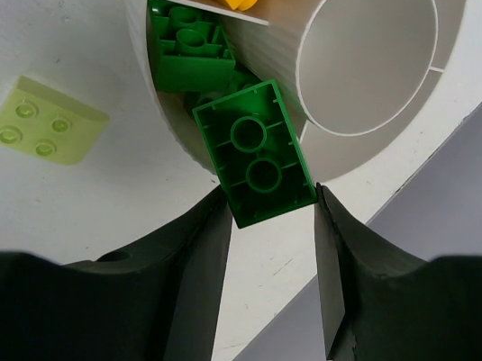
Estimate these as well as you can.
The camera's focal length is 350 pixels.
If the photo were cut along a vertical line running between the pale yellow-green brick located at 47,124 and the green brick located at 245,126, which piece would hold the green brick located at 245,126, the right or left one?
Answer:
right
Suppose the frame were flipped horizontally; would the green brick located at 245,126 then be rightward of the pale yellow-green brick located at 47,124?
Answer:
no
